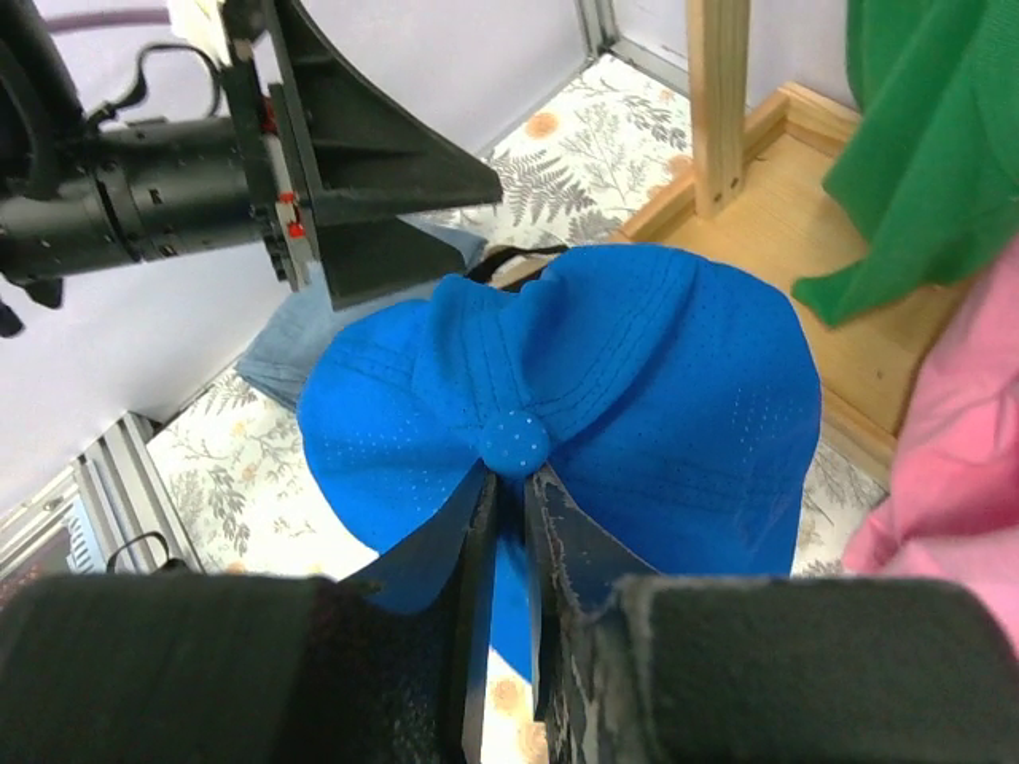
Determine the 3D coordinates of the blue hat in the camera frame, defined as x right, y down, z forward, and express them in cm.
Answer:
(3.5, -0.5, 16.2)
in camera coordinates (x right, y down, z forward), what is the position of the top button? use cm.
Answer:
(0.0, 1.1, 13.4)
